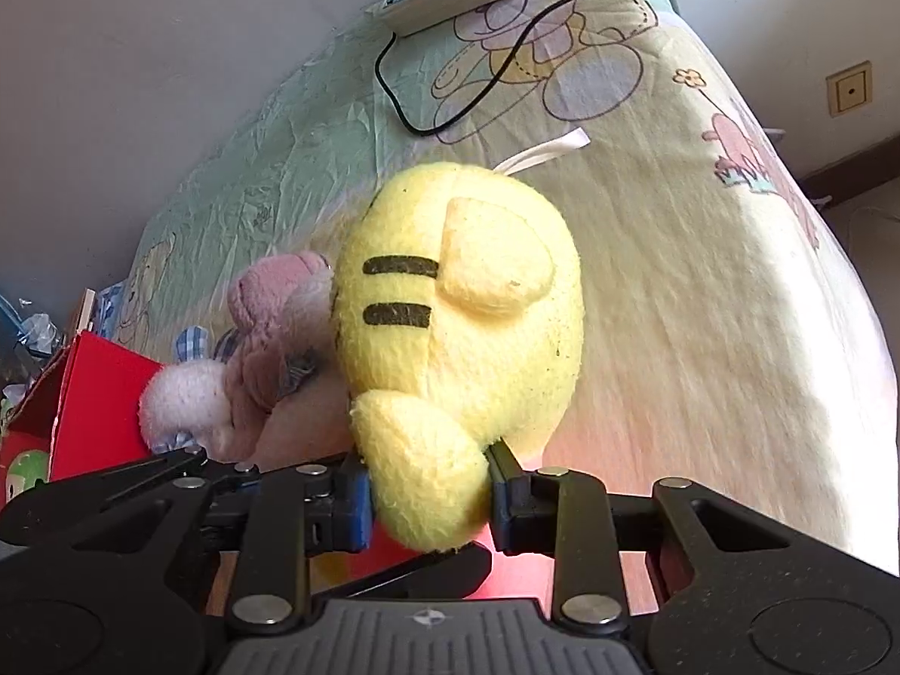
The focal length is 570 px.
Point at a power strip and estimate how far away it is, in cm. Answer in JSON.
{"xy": [419, 4], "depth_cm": 43.1}
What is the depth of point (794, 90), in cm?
65.0
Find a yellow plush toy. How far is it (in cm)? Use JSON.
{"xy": [456, 283], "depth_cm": 11.9}
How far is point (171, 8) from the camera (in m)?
0.54
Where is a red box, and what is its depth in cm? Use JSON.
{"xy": [79, 412], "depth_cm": 32.4}
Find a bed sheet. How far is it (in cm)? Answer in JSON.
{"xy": [737, 364], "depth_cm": 18.7}
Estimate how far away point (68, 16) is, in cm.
51.7
